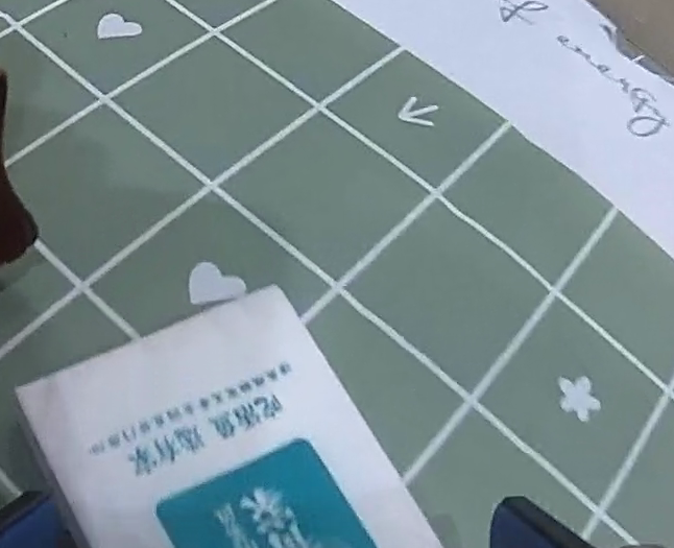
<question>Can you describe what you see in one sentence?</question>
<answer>I see a white packet with teal printing lying on a green surface with a white grid and small white shapes, with a sheet of white paper with handwriting in the upper right corner.</answer>
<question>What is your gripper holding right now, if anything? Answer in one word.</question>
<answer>Nothing</answer>
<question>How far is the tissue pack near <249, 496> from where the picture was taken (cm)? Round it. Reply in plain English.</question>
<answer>Roughly 16 centimeters.</answer>
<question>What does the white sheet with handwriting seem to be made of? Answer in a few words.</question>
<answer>It looks like paper.</answer>
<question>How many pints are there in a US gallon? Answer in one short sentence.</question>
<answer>There are eight pints in a US gallon.</answer>
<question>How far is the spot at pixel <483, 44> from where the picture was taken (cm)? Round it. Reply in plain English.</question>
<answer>29 centimeters, roughly.</answer>
